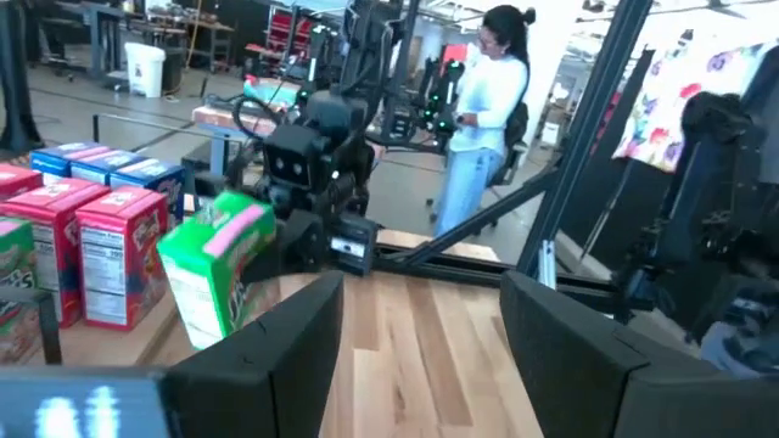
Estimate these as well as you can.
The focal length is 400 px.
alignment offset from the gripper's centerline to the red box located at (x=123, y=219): left by 9.5 inches and down by 2.2 inches
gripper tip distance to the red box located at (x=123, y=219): 13.0 inches
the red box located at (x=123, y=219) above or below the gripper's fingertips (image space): above
